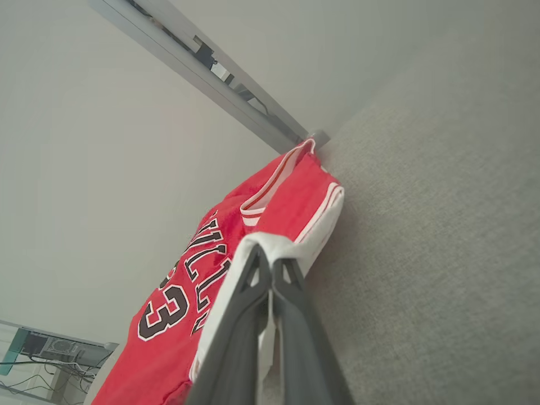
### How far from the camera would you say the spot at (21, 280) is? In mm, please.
718mm.

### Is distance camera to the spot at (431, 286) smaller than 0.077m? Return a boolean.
False

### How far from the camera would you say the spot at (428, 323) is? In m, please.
0.143m.

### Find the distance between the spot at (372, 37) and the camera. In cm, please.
43.2cm.

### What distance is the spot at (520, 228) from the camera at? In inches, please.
5.3in.

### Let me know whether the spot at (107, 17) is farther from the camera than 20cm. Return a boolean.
True

